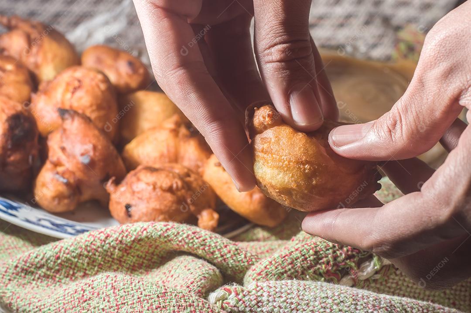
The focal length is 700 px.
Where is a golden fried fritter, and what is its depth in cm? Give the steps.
Pixel: (304, 165)
Opposite edges: (247, 127), (361, 198)
Apparent span = √((361 - 247)² + (198 - 127)²) = 134 px
Real span ≈ 4.9 cm
Depth = focal length · real span / apparent span = 700 · 4.9 / 134 = 25.6 cm
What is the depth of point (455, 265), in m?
0.259
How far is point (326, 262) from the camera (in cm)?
28.4
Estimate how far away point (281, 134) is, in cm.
25.8
